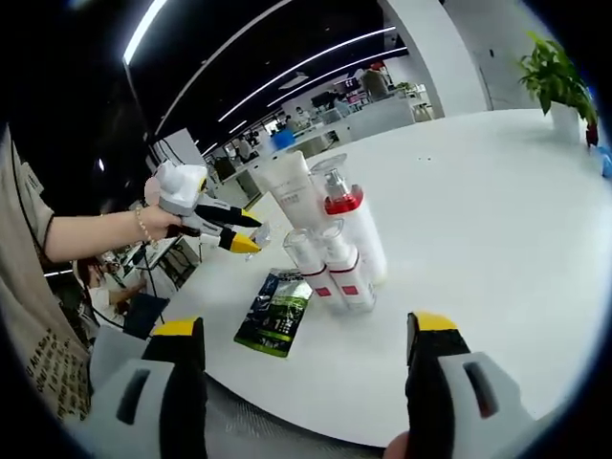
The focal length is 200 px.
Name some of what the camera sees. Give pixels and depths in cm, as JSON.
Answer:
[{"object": "upright bottles", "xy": [330, 234], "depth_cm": 17.2}]

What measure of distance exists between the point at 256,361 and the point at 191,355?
20.1 centimetres

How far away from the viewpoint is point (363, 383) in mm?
145

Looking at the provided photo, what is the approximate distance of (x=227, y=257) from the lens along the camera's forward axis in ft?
1.78

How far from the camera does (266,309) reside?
0.967 ft

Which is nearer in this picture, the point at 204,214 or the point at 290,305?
the point at 290,305

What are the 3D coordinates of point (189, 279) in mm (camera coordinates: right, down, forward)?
(-363, 162, 549)

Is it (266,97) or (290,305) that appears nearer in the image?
(290,305)

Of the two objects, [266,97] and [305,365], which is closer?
[305,365]

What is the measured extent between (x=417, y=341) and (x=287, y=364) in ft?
0.61

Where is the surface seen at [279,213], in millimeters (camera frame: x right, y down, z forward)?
(-79, -46, 631)

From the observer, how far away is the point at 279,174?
0.21m

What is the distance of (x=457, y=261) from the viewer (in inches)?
7.79

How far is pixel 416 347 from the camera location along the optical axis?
0.226 ft

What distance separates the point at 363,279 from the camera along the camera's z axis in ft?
0.64

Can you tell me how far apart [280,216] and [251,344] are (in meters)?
0.41

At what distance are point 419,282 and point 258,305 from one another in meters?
0.25

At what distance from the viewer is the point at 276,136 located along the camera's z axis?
9.145 ft
